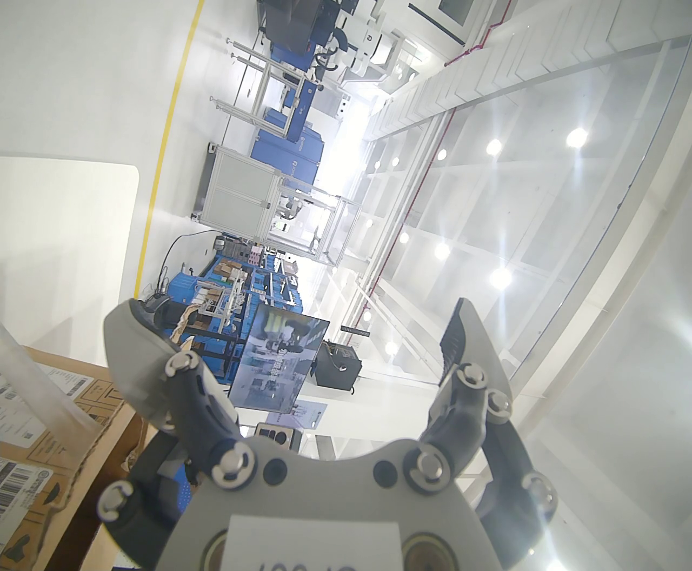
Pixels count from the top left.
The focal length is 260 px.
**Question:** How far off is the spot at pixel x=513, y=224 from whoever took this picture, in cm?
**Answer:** I'd estimate 384.2 cm.

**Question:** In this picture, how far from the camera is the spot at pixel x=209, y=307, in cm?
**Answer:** Its depth is about 310.3 cm.

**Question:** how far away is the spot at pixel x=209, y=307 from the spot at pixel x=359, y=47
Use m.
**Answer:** About 4.474 m.

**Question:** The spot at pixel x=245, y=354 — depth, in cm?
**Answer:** Depth: 279.3 cm.

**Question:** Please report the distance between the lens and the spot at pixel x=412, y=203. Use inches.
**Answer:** I'd say 254.3 in.

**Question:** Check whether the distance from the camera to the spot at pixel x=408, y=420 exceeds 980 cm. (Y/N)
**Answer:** N.

